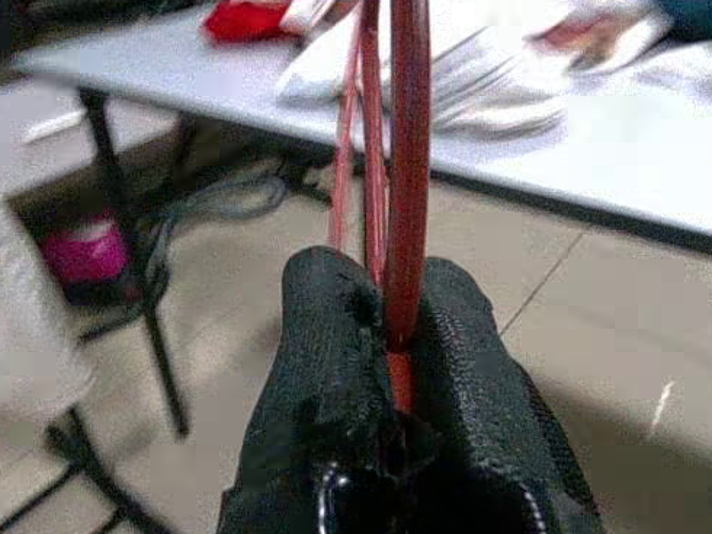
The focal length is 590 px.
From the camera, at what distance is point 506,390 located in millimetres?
65

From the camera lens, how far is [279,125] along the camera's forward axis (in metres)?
0.484

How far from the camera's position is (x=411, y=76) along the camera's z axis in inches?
2.55

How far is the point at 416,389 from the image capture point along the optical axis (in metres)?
0.070

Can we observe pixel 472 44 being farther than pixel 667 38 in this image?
No

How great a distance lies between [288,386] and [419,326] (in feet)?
0.063

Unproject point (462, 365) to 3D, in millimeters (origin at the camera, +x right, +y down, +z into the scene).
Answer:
(12, 11, 67)

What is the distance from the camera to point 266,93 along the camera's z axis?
0.540 meters

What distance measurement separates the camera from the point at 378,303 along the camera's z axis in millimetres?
76

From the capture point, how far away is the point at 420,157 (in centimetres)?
6.9

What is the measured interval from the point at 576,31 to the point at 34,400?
0.681 m

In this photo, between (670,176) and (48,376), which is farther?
(48,376)

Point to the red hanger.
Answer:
(401, 105)

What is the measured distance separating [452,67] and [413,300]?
1.229 feet

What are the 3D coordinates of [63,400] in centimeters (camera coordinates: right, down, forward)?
(-33.9, 15.4, 68.0)

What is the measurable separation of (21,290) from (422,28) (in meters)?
0.636

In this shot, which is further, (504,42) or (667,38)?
(667,38)

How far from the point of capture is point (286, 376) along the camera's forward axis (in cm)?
6.5
